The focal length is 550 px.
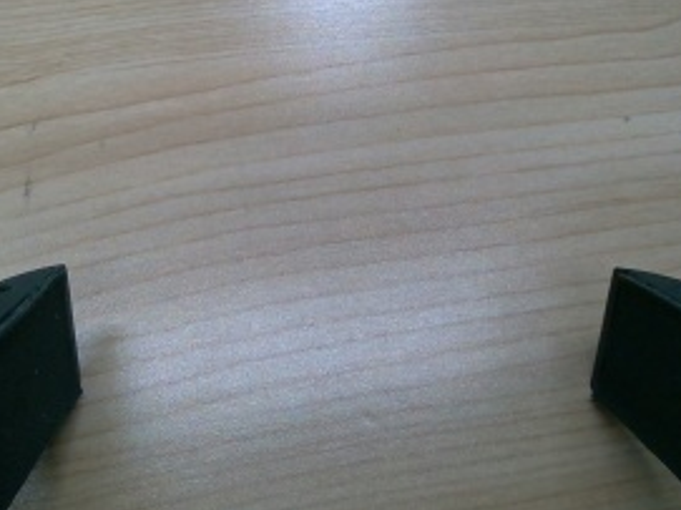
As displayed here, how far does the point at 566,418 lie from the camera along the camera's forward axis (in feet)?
0.33

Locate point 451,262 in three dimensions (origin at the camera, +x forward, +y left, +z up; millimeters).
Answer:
(111, -22, -1)

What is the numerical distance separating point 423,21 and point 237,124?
0.187 ft

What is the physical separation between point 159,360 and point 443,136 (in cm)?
7.8

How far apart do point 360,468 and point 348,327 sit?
0.082 feet

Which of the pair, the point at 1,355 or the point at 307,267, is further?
the point at 307,267

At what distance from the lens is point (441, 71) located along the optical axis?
0.440 ft

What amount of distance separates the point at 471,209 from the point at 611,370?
41mm

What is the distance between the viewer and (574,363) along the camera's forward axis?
0.10 m

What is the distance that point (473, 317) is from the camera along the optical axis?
0.11 metres

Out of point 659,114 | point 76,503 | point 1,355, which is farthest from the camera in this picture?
point 659,114

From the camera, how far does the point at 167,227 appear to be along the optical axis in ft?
0.36

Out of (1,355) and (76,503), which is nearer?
(1,355)

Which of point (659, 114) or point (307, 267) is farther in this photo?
point (659, 114)

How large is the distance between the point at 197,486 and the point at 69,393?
0.03 metres

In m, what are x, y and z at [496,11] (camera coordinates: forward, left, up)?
(0.145, -0.040, 0.063)

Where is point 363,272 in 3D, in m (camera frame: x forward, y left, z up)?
(0.109, -0.004, -0.003)

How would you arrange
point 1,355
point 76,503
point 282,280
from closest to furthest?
1. point 1,355
2. point 76,503
3. point 282,280

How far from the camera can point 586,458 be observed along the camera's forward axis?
0.319ft

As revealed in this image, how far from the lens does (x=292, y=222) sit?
0.11m

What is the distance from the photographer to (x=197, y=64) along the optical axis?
0.13 meters

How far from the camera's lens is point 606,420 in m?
0.10

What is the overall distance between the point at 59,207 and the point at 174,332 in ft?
0.12
